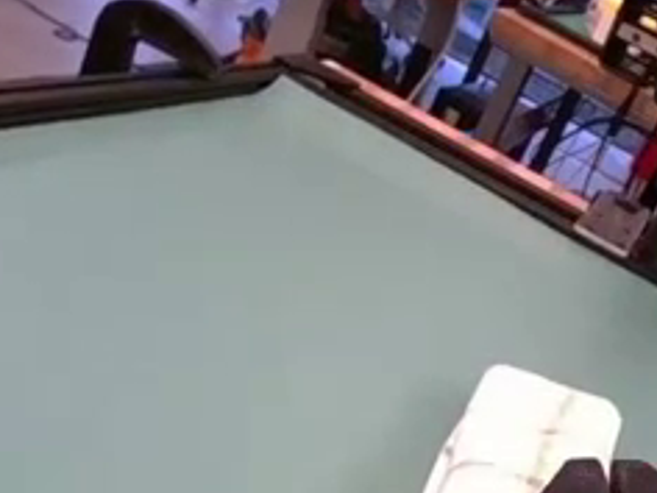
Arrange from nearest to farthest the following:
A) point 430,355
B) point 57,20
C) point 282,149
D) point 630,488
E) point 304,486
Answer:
point 630,488 → point 304,486 → point 430,355 → point 282,149 → point 57,20

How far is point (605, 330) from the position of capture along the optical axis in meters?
0.630

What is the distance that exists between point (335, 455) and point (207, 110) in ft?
1.372

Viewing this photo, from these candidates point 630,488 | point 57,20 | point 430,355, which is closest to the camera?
point 630,488

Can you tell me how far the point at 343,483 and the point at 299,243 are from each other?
0.749 feet

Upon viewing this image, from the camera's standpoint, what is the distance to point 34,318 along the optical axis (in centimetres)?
40.9

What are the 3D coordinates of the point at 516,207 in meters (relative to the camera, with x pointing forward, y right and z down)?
(0.815, 0.171, -0.036)

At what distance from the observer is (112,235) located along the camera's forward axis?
501 mm

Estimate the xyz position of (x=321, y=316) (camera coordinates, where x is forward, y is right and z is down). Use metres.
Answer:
(0.500, -0.002, 0.038)

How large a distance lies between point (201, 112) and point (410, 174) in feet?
0.588

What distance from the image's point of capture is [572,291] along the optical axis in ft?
2.222

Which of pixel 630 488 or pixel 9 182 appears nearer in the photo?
pixel 630 488

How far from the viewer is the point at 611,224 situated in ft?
2.487

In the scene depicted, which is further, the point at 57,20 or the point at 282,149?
the point at 57,20

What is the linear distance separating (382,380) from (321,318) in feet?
0.184

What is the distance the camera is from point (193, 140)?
671 mm

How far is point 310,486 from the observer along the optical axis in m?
0.363

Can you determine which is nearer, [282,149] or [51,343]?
[51,343]

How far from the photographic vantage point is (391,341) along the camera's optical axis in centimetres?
50.2

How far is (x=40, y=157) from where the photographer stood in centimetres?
55.6

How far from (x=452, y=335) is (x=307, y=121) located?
1.101 feet

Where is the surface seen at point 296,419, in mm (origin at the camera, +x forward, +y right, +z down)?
(404, -13, 76)

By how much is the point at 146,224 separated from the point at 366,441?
19.3cm
